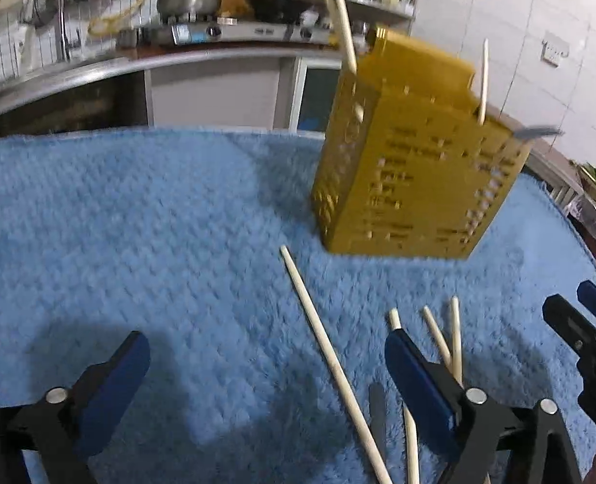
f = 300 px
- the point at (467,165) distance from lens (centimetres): 18.3
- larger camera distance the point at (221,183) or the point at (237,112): point at (237,112)
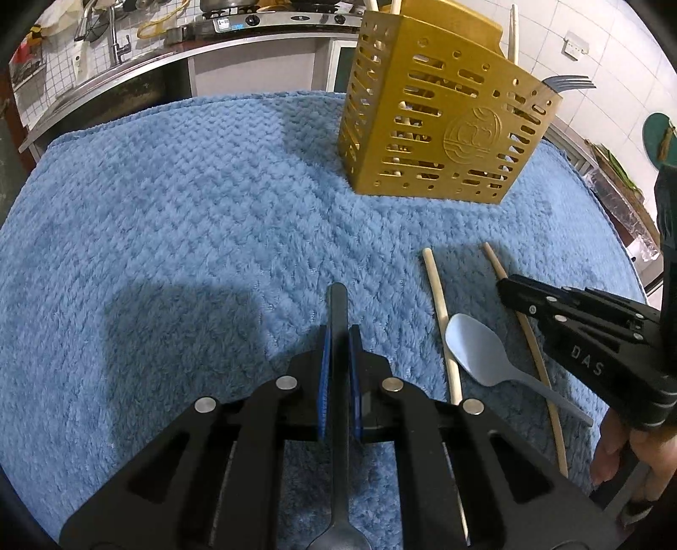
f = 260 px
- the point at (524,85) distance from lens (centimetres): 10.7
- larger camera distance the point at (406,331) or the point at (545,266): point at (545,266)
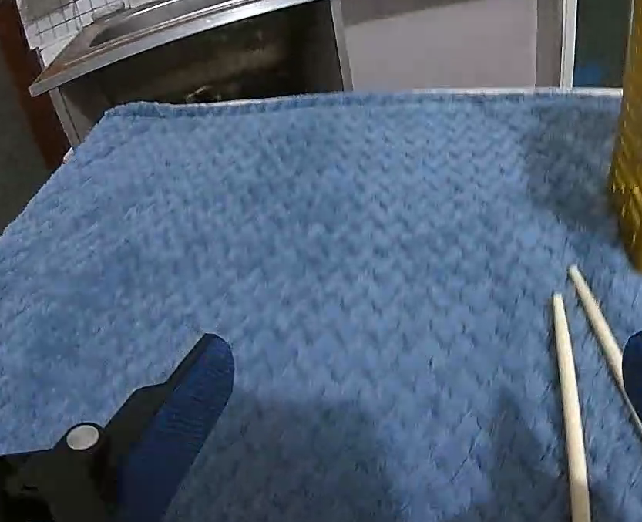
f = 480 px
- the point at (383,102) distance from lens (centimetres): 36.4
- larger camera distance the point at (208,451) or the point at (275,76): point at (275,76)
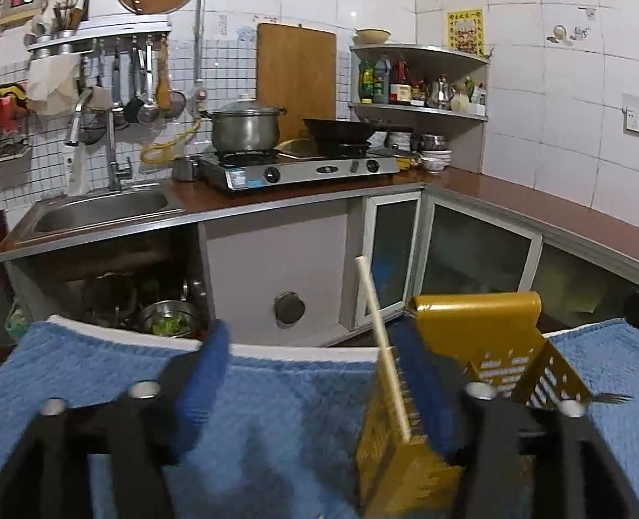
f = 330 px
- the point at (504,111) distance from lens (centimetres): 140.7
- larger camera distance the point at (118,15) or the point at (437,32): point at (437,32)
